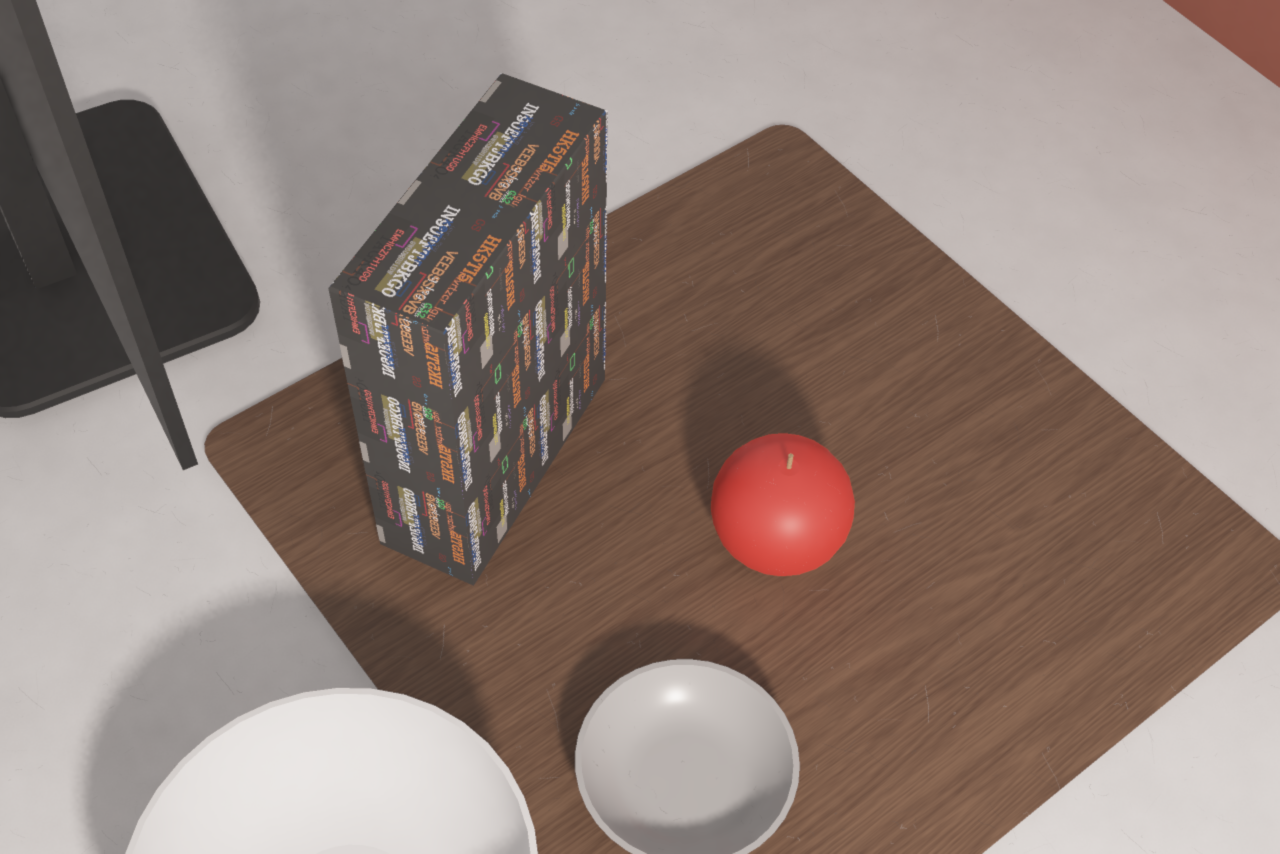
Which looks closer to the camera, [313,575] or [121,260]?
[121,260]

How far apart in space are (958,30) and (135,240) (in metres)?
0.58

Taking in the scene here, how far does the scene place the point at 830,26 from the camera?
112.1 cm

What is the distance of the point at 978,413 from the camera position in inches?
36.26

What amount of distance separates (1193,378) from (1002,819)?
1.031 feet

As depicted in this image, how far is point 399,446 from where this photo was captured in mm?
767

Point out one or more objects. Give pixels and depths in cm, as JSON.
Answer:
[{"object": "box", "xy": [479, 323], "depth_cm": 70.9}]

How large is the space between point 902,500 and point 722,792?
0.668ft

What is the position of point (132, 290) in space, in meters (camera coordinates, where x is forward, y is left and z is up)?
(0.679, 0.216, 0.058)

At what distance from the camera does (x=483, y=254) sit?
703mm

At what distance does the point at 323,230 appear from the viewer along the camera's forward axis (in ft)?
3.27

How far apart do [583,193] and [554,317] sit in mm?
67

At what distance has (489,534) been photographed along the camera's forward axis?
0.84 m

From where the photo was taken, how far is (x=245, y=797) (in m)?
0.75

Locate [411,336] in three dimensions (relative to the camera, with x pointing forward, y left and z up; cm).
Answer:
(68.9, 9.9, 3.9)

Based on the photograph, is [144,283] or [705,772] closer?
[705,772]

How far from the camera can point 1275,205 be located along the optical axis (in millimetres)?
1028

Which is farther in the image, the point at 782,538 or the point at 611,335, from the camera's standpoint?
the point at 611,335
